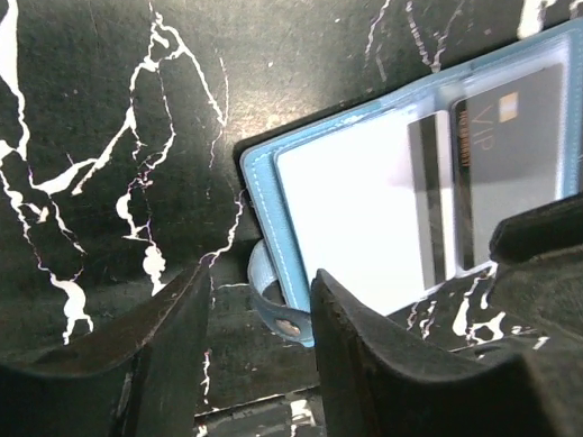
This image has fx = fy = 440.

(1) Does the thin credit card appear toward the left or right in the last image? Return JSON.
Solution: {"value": "right"}
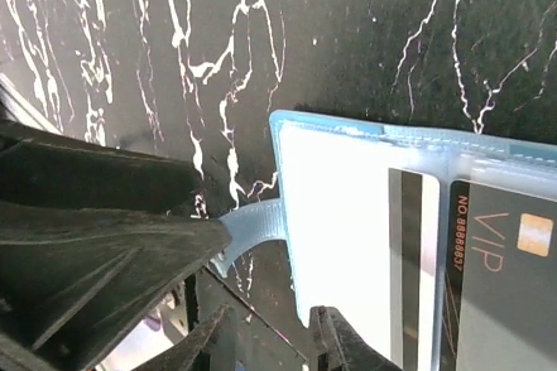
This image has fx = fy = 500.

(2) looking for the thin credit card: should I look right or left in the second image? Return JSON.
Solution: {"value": "right"}
